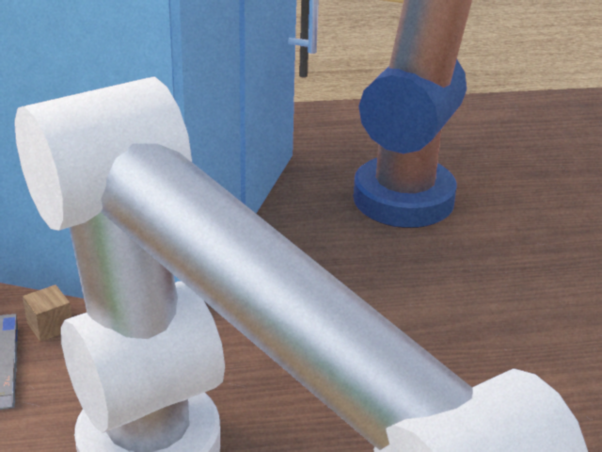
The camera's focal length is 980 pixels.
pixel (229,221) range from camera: 0.687 m
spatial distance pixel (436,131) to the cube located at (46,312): 0.469 m
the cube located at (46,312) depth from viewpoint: 0.977 m
